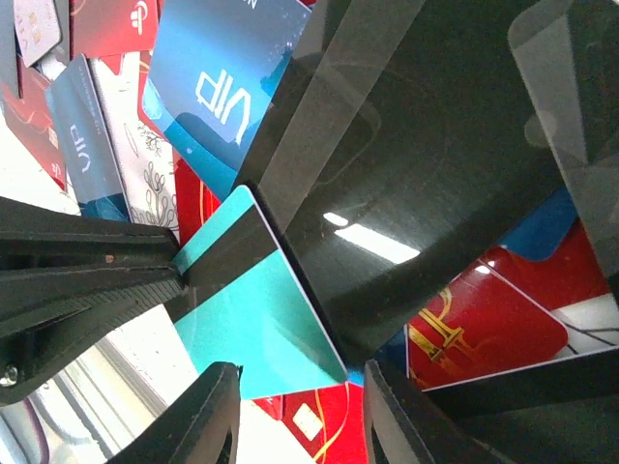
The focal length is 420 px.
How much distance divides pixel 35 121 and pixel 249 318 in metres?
0.180

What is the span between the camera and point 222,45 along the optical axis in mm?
100

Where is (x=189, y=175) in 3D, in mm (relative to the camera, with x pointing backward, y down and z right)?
(-131, -18, -38)

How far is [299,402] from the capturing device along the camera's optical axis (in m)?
0.120

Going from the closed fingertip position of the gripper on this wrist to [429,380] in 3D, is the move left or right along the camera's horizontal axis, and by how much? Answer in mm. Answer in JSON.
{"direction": "right", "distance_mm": 25}

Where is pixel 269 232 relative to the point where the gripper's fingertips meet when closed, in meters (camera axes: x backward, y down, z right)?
(-0.009, -0.035, -0.010)

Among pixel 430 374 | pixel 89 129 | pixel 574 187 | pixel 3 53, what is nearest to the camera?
pixel 574 187

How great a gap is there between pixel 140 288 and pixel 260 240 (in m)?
0.046

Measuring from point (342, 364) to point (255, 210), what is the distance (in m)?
0.043

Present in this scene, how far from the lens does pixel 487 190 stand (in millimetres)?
69

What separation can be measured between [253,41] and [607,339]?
0.088 metres

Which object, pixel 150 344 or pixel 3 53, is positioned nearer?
pixel 150 344

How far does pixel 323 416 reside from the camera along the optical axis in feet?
0.377

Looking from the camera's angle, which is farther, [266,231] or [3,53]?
[3,53]

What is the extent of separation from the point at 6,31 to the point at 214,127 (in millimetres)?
179

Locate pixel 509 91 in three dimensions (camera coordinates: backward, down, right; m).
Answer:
(-0.063, -0.021, 0.030)

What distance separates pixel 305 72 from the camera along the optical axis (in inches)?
3.39

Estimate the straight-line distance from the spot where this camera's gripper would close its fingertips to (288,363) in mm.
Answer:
19

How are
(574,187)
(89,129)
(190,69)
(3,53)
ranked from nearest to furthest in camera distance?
(574,187) → (190,69) → (89,129) → (3,53)

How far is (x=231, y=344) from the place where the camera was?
132 mm

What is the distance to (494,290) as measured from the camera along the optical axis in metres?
0.073

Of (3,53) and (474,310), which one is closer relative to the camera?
(474,310)

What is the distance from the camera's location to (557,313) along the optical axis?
0.221ft

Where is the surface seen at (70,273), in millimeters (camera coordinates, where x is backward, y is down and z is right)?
(-116, 12, -69)

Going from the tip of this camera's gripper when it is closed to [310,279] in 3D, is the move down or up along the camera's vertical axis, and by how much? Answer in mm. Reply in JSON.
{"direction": "up", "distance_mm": 23}

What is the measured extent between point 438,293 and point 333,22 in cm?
5.5

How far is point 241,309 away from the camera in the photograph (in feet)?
0.400
